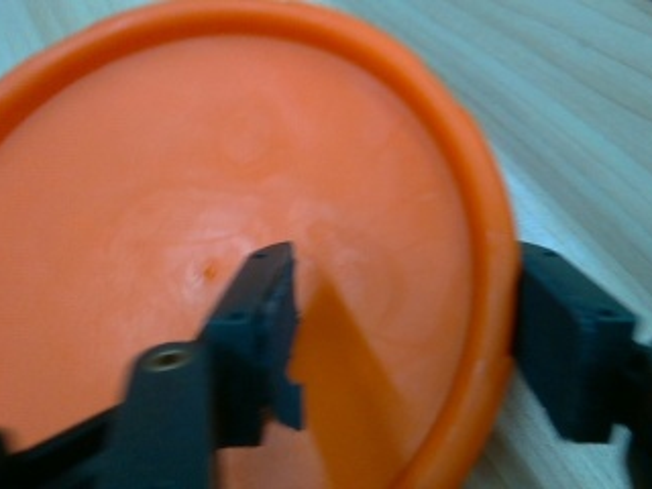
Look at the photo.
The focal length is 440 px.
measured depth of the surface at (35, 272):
4.5 inches.
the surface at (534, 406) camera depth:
3.9 inches.
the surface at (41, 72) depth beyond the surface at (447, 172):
1.6 inches.
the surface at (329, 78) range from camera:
4.9 inches.
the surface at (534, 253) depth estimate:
3.3 inches.
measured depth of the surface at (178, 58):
5.6 inches.
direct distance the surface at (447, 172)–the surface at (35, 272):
4.0 inches.
